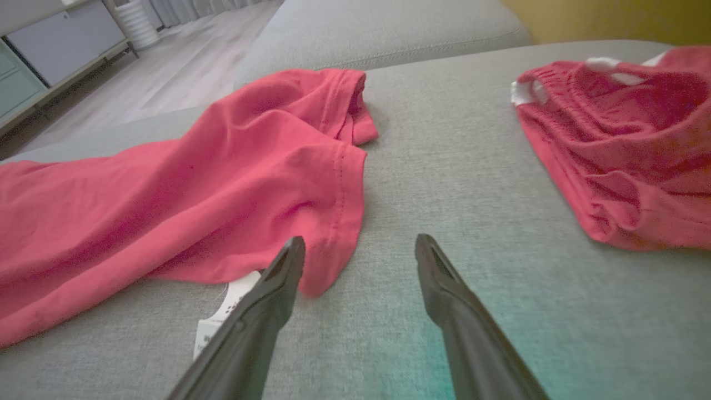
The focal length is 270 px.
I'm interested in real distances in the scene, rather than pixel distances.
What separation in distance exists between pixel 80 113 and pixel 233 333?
2.470 m

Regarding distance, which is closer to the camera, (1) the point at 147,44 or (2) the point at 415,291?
(2) the point at 415,291

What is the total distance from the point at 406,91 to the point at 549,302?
208 mm

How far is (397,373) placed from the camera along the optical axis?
0.364 feet

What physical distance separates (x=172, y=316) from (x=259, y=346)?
0.105 metres

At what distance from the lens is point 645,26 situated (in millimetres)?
344

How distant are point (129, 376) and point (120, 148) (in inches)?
10.37

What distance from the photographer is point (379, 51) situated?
17.46 inches

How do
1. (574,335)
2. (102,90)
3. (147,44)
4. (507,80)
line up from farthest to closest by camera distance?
(147,44) > (102,90) > (507,80) > (574,335)

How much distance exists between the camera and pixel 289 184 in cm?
14.3

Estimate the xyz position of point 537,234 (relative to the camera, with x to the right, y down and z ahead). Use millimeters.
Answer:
(91, 6, 136)

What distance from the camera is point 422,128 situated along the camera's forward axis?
20.6 cm

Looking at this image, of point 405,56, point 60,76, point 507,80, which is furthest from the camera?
point 60,76

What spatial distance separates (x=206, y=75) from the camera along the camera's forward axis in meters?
1.614

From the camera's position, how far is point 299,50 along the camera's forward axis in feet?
1.558

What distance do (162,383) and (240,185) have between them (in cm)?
10.1

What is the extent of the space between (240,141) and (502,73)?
0.793 ft

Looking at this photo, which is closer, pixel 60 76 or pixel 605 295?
pixel 605 295

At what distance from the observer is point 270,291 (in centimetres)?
8.0

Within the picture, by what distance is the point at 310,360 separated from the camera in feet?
0.391

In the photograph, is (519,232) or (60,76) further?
(60,76)

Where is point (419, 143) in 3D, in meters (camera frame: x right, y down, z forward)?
(0.045, -0.056, 0.193)

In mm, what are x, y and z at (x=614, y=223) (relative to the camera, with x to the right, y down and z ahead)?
(118, 0, 121)
